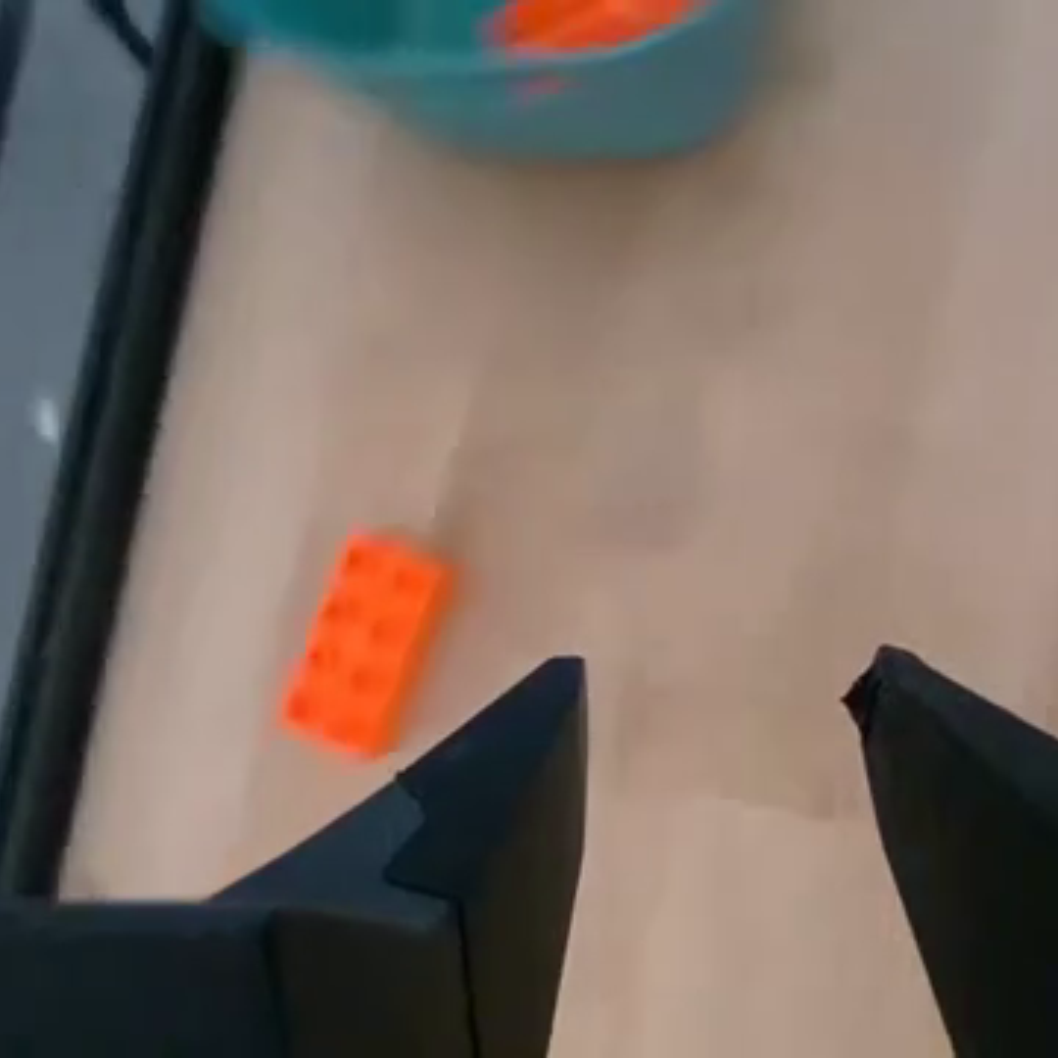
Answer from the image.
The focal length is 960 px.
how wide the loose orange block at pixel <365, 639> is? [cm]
3.5
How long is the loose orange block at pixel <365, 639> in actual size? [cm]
6.7
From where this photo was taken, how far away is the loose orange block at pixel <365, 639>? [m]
0.281
